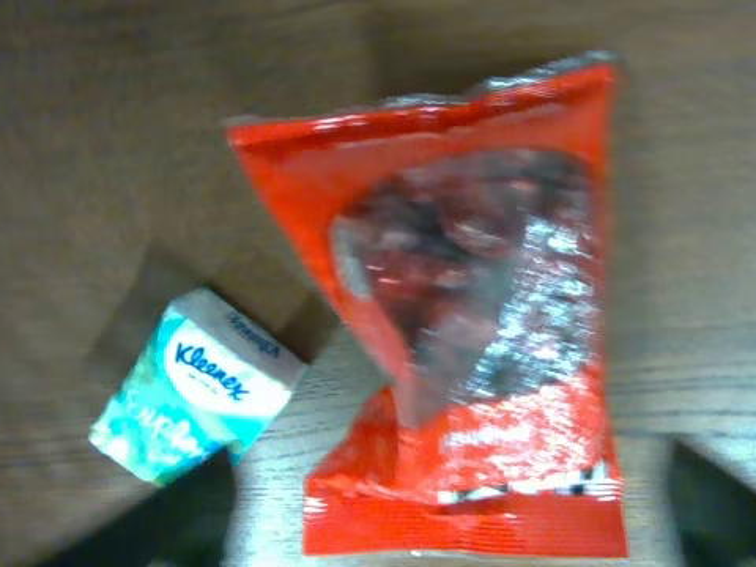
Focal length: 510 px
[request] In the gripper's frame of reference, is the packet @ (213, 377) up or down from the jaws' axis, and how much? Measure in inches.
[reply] 1.4 down
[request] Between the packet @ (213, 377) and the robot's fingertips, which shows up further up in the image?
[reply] The packet @ (213, 377).
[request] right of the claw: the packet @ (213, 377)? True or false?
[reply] False.
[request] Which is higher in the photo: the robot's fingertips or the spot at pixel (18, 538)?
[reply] The robot's fingertips.
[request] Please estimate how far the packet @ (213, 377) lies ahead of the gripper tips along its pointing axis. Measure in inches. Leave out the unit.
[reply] 3.0
